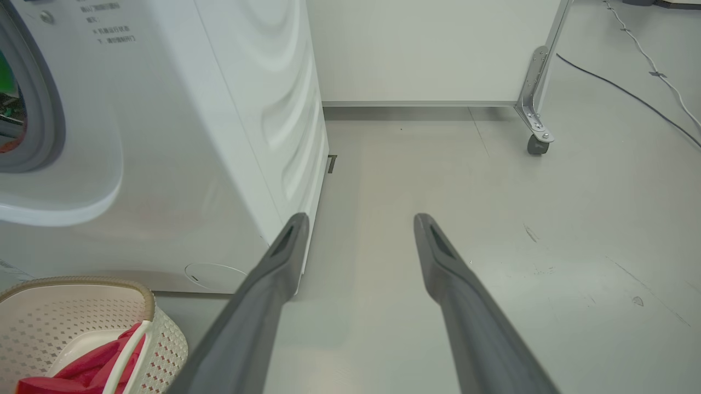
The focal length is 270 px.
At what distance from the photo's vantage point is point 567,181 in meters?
0.634

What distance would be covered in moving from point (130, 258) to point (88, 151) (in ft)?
0.606

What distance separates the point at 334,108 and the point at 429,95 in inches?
14.65

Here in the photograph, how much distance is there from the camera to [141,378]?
312mm

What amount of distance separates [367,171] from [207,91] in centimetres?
53.9

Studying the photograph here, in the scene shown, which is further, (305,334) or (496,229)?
(496,229)

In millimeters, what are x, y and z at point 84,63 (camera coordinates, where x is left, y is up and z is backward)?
(207, 123, -205)

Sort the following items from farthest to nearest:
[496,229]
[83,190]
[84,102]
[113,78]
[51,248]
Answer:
[496,229] → [51,248] → [83,190] → [84,102] → [113,78]

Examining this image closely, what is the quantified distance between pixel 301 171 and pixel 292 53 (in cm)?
19.5

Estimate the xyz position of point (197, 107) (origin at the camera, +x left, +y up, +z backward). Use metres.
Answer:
(0.118, 0.088, -0.213)

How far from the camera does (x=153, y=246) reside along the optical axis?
366 mm

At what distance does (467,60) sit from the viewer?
0.715 m

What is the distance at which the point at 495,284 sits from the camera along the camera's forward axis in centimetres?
47.9

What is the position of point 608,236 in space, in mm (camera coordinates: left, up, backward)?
(-526, -37, -515)

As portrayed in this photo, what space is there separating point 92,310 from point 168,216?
283 mm

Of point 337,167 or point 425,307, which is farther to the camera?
point 337,167

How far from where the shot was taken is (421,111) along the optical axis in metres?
0.931

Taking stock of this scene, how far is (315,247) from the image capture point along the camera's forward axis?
1.879ft

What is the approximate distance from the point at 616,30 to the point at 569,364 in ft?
6.878

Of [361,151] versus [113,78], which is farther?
[361,151]

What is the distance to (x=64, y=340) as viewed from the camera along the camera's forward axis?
44.5 cm

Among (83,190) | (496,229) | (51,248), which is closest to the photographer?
(83,190)

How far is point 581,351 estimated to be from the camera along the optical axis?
386 mm
